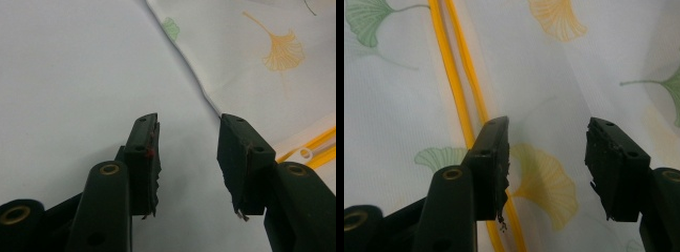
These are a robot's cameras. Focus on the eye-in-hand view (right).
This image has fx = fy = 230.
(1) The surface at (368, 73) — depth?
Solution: About 15.8 cm.
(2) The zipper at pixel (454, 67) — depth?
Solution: About 16.3 cm.
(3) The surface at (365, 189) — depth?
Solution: About 14.1 cm.
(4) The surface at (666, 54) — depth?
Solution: About 16.6 cm.
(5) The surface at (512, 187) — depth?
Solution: About 14.5 cm.
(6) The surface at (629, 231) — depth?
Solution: About 13.4 cm.
